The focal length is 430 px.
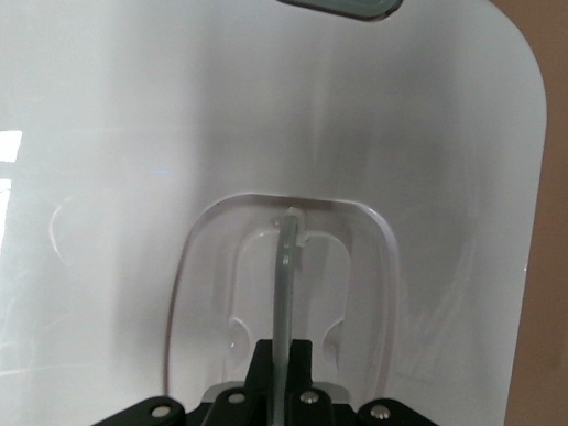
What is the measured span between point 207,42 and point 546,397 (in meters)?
0.42

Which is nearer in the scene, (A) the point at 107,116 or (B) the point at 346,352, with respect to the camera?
(A) the point at 107,116

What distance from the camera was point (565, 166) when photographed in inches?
14.07

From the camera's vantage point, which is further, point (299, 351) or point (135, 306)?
point (135, 306)

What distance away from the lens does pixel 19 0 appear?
0.16 metres

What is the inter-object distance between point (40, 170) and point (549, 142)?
0.37 m

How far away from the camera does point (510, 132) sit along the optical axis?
0.20 meters

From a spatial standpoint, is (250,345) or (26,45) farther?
(250,345)

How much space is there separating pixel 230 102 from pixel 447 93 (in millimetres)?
102

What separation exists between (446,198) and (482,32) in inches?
3.16

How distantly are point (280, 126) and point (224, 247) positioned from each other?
6.0 cm

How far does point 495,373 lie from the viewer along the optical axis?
0.21 m

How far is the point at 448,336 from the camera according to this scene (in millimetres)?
209

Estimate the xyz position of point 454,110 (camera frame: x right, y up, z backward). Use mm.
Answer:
(81, 49, -198)

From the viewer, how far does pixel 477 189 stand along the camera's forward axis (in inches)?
8.02

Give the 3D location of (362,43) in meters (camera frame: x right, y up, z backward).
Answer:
(0.036, 0.077, -0.191)

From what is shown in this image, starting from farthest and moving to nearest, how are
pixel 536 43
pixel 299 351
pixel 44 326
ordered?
pixel 536 43
pixel 44 326
pixel 299 351

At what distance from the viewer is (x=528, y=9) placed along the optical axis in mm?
331

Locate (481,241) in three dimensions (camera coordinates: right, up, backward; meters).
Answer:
(0.098, -0.014, -0.206)

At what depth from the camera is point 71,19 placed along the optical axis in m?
0.17

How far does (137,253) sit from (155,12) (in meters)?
0.10

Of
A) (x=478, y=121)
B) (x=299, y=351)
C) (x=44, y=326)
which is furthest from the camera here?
(x=478, y=121)

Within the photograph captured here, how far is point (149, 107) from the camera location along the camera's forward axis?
18.2cm
